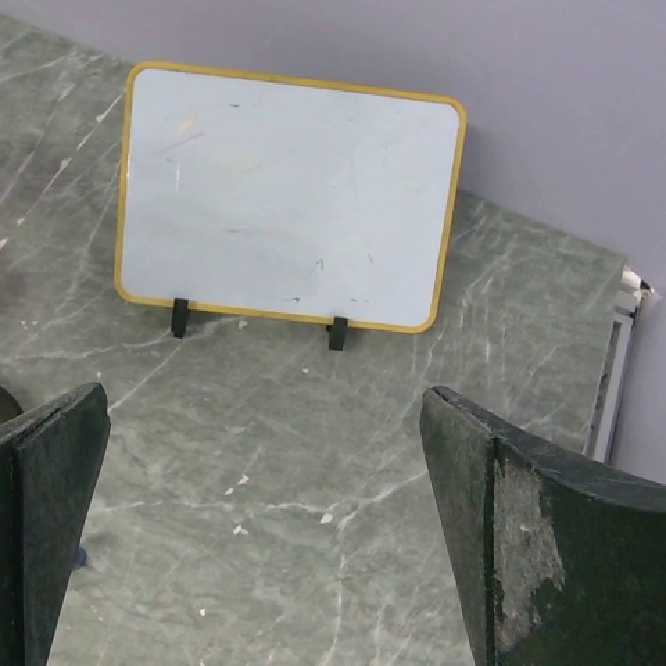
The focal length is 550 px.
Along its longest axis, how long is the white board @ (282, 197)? 29.5 cm
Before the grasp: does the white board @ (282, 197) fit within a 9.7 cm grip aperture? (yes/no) no
